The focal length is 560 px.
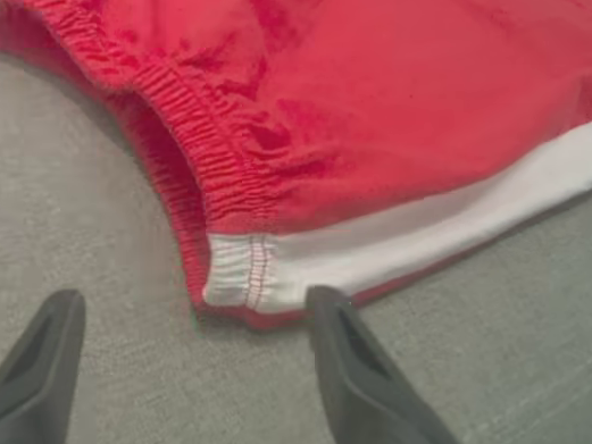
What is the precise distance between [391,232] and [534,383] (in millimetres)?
66

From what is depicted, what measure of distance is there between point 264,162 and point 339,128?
0.160 ft

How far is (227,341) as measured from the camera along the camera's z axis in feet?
0.52

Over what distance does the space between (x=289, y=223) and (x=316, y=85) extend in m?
0.09

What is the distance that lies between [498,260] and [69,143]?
15.6cm

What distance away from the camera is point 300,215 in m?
0.15

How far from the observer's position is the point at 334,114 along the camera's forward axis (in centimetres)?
20.4

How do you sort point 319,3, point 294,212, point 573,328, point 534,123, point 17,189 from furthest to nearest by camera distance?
point 319,3
point 534,123
point 573,328
point 17,189
point 294,212

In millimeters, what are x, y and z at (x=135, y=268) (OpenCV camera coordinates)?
(-49, 14, 166)

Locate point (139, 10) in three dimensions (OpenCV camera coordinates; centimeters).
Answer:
(-6.3, -8.6, 22.5)

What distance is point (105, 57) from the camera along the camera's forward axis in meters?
0.19

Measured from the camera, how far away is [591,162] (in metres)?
0.24

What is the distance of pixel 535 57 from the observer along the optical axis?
0.905 ft

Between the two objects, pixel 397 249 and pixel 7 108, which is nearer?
pixel 397 249

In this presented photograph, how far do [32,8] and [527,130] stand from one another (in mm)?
189

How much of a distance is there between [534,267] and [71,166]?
0.541ft

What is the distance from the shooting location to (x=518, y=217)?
210 millimetres

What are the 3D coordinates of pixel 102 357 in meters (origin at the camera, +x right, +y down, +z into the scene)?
(-0.053, 0.037, 0.146)

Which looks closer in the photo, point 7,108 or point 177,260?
point 177,260

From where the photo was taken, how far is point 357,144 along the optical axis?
18.0 cm

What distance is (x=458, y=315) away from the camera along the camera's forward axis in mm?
188

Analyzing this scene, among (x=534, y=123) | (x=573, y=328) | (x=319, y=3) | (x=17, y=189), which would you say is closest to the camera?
(x=17, y=189)

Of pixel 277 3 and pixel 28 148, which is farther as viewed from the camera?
pixel 277 3
